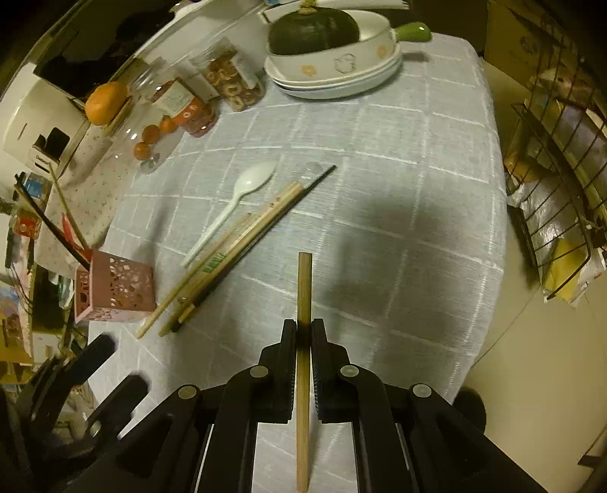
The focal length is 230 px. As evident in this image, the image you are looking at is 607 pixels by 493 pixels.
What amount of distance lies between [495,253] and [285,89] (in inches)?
10.85

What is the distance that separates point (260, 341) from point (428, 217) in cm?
18.0

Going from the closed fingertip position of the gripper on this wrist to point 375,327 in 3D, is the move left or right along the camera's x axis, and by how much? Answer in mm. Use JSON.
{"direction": "right", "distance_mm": 53}

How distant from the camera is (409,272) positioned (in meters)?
0.167

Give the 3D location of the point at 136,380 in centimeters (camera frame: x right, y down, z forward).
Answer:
(-9.9, 6.7, 9.8)

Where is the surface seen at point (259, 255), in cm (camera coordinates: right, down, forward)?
(-4.2, -1.0, 21.6)

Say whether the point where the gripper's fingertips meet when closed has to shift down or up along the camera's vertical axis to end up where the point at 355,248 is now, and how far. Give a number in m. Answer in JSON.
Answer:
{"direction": "up", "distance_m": 0.051}

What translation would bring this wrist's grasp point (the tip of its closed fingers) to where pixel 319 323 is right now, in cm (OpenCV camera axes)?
(0.6, -0.8, -1.3)

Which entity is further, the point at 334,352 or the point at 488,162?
the point at 488,162

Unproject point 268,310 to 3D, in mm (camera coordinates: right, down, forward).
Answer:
(-32, 38, 203)

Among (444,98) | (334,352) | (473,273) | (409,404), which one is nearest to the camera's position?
(409,404)

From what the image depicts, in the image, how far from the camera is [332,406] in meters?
0.066

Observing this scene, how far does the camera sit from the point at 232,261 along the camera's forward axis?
0.223 m

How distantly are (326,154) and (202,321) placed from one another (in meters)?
0.213

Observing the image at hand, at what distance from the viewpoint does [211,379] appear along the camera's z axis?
0.690 ft

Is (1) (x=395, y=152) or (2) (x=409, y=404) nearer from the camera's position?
(2) (x=409, y=404)

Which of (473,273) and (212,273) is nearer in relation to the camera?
(473,273)

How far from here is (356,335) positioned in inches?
6.82

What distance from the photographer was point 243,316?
8.26 inches

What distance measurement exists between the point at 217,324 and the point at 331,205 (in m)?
0.158

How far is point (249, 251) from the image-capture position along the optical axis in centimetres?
22.1

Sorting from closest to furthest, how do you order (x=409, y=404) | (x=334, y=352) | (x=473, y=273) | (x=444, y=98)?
(x=409, y=404) → (x=334, y=352) → (x=473, y=273) → (x=444, y=98)

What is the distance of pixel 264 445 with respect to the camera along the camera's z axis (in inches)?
6.99

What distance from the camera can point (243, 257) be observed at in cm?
22.2

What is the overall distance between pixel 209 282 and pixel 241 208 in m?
0.084

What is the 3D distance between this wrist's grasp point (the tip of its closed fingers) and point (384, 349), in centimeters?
7.4

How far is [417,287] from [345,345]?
0.236 feet
